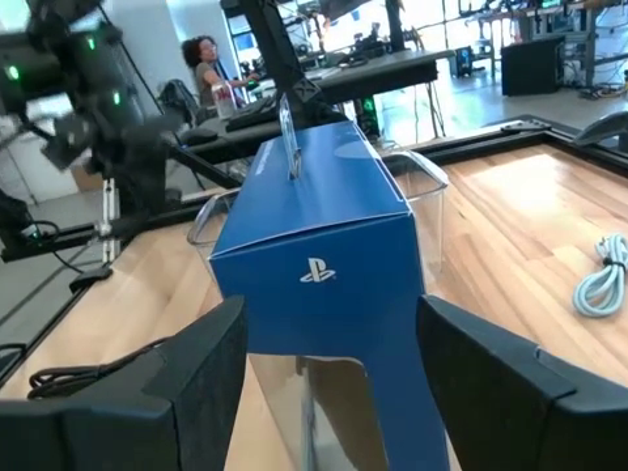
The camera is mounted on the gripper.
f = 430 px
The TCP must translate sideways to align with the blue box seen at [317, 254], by 0.2 inches left.
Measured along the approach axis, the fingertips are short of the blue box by 0.9 inches.
